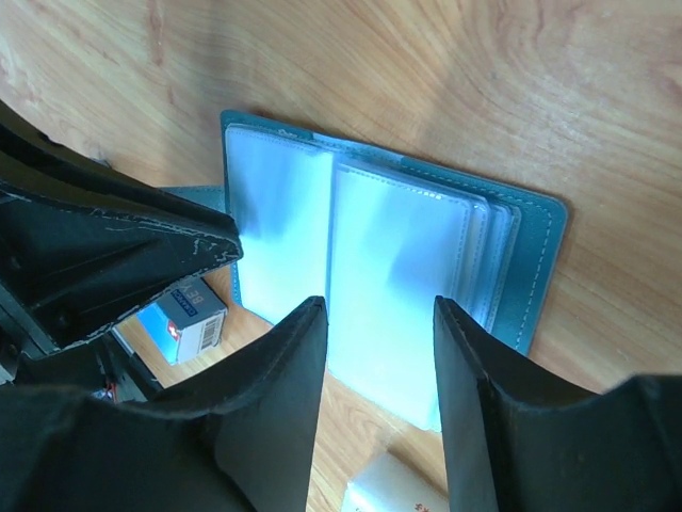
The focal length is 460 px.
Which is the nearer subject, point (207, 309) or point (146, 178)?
point (207, 309)

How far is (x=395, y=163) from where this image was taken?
0.162 m

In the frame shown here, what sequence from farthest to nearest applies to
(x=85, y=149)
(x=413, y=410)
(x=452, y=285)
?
1. (x=85, y=149)
2. (x=413, y=410)
3. (x=452, y=285)

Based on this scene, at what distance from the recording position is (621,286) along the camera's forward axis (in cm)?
12.2

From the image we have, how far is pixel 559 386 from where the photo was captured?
2.86 inches

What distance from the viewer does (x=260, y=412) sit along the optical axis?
2.93 inches

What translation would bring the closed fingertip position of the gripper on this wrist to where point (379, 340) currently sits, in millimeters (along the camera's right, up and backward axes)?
(9, -17, -33)

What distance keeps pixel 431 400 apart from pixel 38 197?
6.00 inches

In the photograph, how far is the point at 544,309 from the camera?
0.141m

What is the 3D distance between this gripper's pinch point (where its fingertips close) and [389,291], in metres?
0.025

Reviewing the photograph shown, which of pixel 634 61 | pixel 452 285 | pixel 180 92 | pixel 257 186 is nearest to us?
pixel 634 61

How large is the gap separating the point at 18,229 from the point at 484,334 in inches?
6.26

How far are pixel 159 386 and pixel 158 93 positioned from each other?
0.833ft

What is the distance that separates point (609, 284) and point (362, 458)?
0.522 feet

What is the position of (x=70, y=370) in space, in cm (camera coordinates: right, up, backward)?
(-23.9, -10.2, -42.5)

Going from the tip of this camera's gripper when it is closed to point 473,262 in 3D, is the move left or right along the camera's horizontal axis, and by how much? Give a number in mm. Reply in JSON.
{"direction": "right", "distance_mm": 36}

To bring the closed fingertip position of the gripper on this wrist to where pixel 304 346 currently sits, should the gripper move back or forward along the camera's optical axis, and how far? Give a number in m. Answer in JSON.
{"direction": "back", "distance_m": 0.038}

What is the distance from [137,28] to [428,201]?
0.209m

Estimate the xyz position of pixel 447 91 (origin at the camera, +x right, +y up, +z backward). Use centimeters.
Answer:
(3.4, 5.2, -14.2)

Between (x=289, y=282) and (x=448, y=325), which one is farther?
(x=289, y=282)

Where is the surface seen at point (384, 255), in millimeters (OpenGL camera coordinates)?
(16, 0, -168)

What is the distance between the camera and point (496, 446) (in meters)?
0.064

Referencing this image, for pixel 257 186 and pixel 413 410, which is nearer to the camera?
pixel 413 410

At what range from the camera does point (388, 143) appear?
0.164m

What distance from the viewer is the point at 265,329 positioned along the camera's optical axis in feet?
0.858

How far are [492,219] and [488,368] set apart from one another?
6.5cm

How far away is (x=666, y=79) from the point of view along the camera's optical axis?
0.102m
